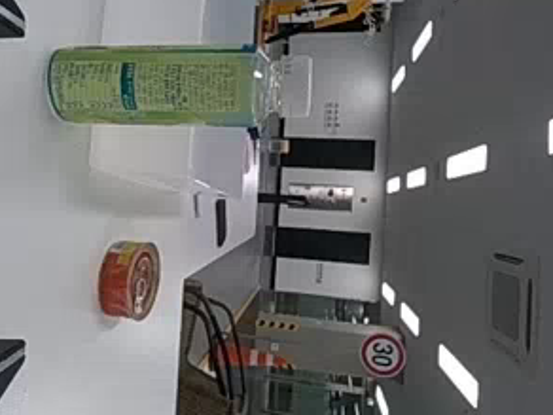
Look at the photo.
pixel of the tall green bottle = x=154, y=84
